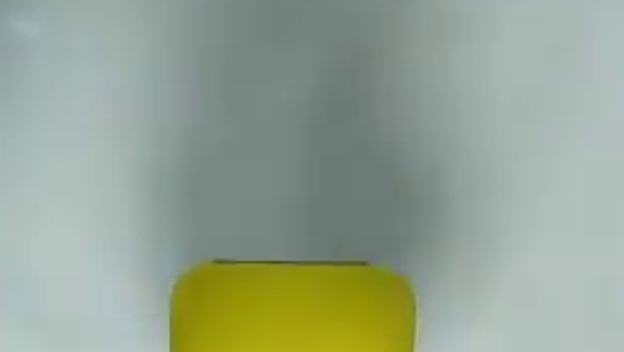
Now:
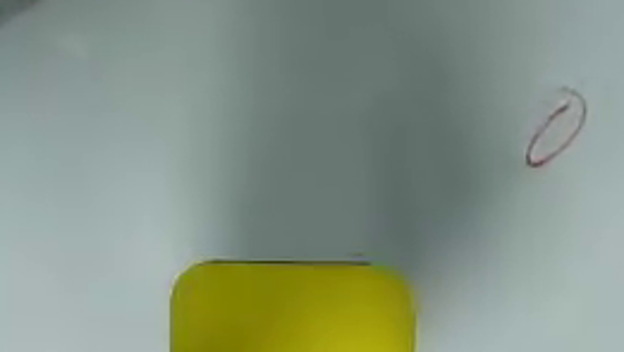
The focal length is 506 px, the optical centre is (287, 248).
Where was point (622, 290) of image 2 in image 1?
out of view
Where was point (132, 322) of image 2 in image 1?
[153, 43]
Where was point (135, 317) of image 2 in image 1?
[154, 38]
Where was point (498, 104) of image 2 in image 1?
out of view
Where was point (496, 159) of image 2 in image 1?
out of view
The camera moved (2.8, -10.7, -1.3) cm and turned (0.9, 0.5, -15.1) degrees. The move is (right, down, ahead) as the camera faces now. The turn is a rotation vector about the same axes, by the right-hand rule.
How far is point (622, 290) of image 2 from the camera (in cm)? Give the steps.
Same point in image 1: out of view, so can't triangulate
Depth by eye ≈ 19.6 cm
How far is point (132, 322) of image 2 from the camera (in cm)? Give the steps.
Same point in image 1: (153, 43)
Lens distortion: too large to triangulate
Depth by eye ≈ 17.9 cm
